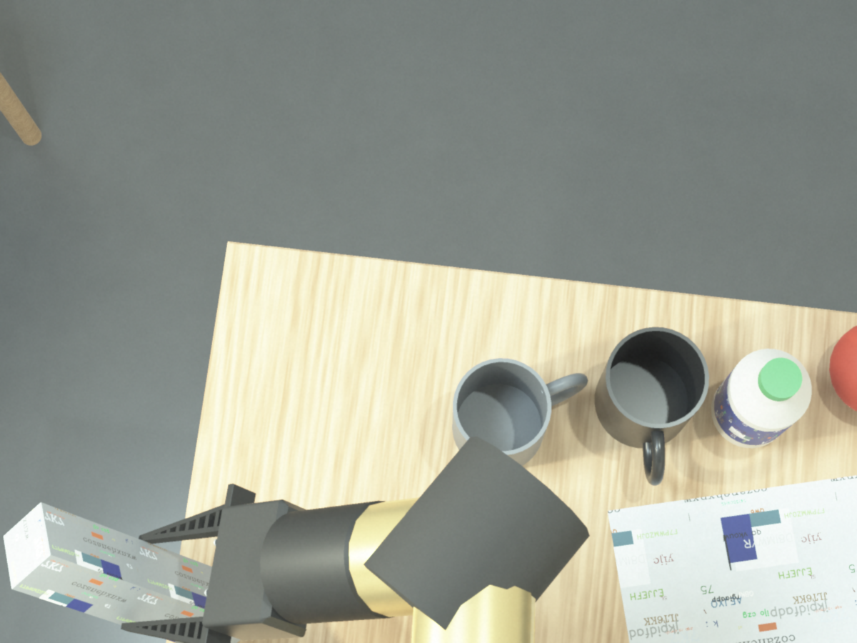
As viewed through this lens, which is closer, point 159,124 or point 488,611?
point 488,611

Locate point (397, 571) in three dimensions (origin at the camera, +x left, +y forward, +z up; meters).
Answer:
(0.017, 0.941, -0.140)

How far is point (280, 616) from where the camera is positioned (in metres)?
1.055

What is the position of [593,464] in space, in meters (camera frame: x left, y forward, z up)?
(-0.132, 1.331, -0.114)

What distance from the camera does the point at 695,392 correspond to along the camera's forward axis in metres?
1.297

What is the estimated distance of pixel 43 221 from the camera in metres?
2.285

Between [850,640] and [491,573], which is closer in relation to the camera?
[491,573]

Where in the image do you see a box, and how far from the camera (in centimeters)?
(102,570), 112.0 centimeters

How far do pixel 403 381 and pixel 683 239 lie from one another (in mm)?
1006

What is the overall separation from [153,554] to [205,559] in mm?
141

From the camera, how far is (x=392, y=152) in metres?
2.304

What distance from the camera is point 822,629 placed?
1.300m

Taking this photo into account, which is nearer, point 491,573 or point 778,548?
point 491,573

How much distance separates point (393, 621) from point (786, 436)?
0.346 m

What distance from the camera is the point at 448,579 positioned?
93.3 cm

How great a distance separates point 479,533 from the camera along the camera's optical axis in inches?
36.95

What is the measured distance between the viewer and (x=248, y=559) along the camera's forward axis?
1074 mm

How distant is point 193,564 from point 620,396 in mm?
368
